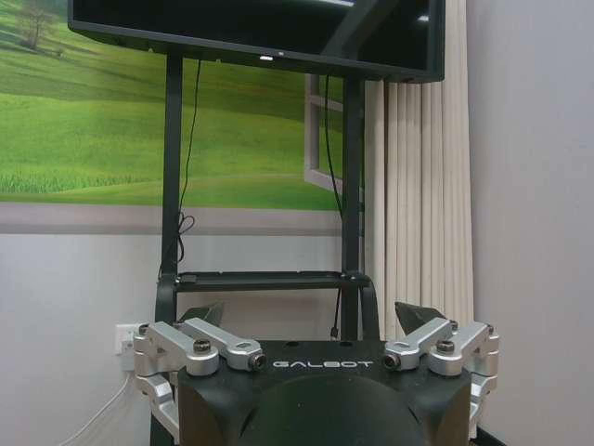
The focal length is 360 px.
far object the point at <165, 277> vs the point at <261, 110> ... the point at <261, 110>
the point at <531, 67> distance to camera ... 104.6 cm
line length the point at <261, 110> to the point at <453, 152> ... 64.4 cm
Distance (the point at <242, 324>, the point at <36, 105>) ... 84.8 cm
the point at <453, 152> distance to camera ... 119.0 cm
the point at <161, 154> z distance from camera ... 106.1 cm
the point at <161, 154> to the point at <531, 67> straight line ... 111.1 cm
